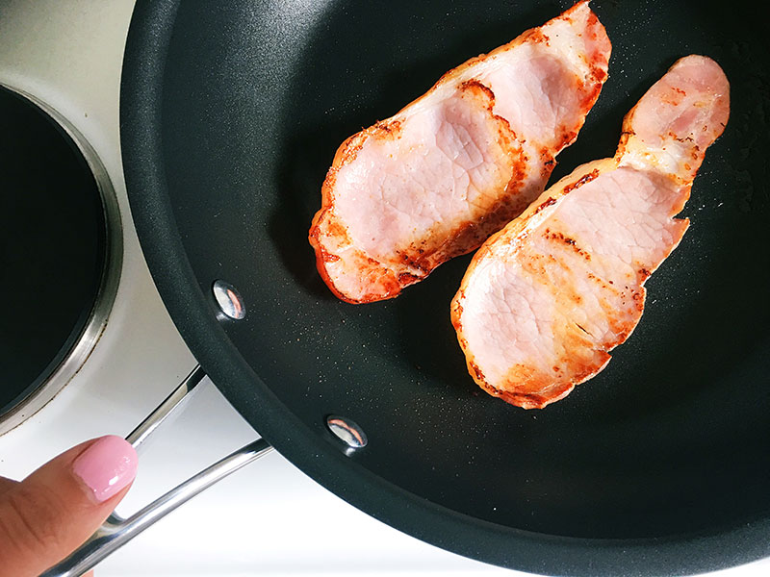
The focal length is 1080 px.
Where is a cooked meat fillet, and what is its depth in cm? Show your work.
Location: (587, 249)
Endpoints: (486, 388), (720, 70)
Apparent size = √((720 - 486)² + (388 - 70)²) = 395 px
True size ≈ 15.0 cm
Distance = focal length × true size / apparent size = 1080 × 15.0 / 395 = 41.0 cm
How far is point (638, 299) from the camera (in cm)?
40.7
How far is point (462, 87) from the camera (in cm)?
40.9
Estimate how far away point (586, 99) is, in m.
0.414
